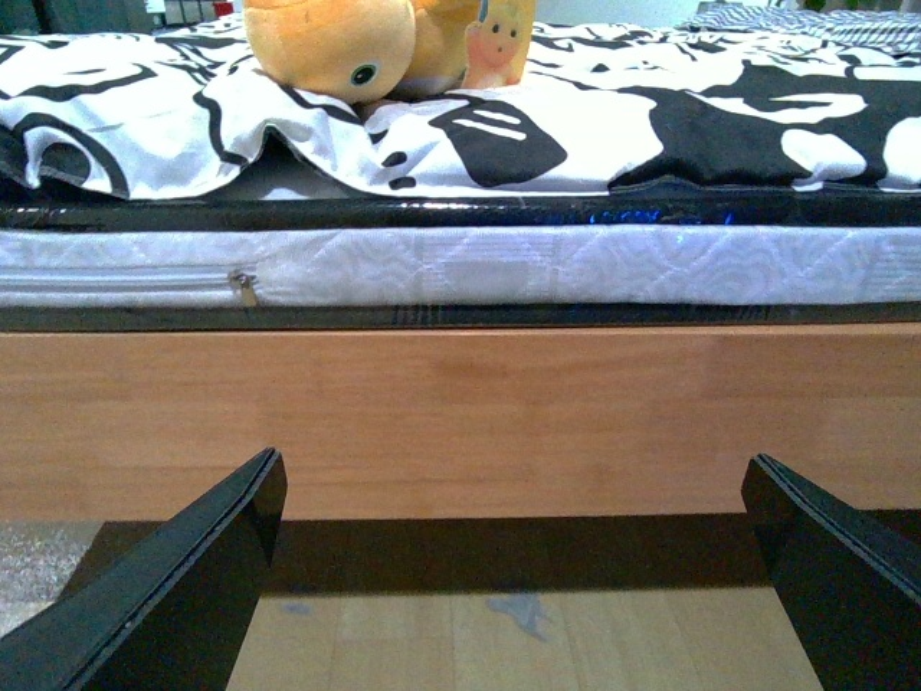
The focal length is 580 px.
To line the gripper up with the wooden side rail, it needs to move 0.3 inches to the left.
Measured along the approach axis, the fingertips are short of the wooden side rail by 8.8 inches.
